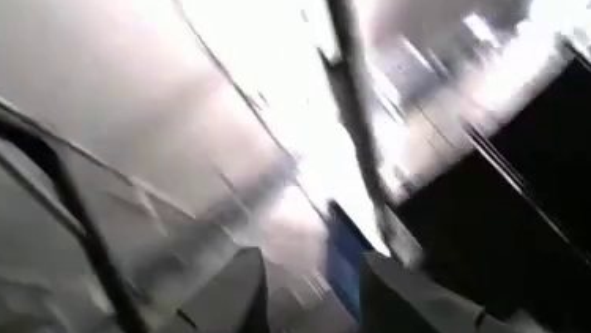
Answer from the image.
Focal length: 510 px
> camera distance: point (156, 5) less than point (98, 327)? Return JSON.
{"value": true}
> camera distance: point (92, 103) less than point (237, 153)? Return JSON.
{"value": true}
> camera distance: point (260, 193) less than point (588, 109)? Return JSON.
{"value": false}
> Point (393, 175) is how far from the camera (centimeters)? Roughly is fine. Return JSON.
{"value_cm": 307}
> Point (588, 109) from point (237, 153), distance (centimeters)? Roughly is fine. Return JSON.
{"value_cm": 164}
